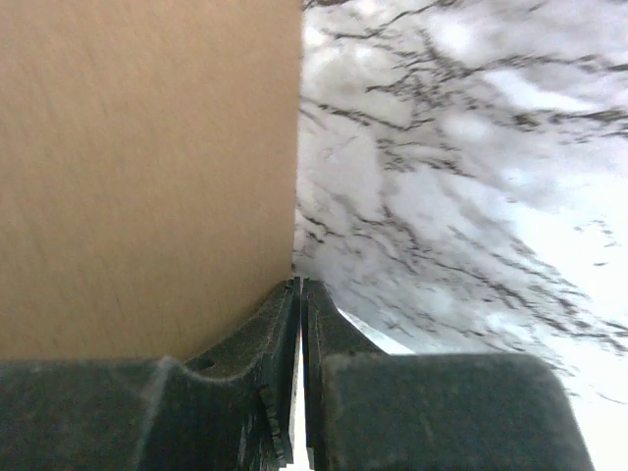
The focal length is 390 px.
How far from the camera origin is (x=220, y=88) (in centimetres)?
8.8

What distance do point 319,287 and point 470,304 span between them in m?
0.050

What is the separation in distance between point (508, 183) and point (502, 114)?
1.6 cm

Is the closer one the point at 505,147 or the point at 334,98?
the point at 505,147

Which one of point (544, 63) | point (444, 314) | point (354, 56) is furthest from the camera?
point (444, 314)

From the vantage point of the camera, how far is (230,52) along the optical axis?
8.7 centimetres

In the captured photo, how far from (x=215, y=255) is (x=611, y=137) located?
92 millimetres

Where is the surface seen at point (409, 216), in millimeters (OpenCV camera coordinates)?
(27, -6, 110)

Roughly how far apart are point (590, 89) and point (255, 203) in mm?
84

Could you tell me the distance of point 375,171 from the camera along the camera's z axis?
111mm

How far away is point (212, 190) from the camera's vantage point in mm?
95

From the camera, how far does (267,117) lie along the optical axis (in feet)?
0.346

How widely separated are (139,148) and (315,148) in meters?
0.059

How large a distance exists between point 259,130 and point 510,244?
0.235 feet

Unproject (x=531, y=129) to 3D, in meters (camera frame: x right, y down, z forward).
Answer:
(0.046, -0.023, 0.081)

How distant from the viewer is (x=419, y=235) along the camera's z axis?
111 millimetres

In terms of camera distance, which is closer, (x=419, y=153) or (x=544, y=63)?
(x=544, y=63)

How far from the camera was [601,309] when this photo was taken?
0.089m

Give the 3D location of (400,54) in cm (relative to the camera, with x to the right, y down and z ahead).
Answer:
(2.0, -4.4, 9.1)

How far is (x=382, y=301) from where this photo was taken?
0.133 m

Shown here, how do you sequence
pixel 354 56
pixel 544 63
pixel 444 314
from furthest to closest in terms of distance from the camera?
1. pixel 444 314
2. pixel 354 56
3. pixel 544 63

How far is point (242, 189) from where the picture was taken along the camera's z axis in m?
0.106

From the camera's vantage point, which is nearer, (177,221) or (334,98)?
(177,221)
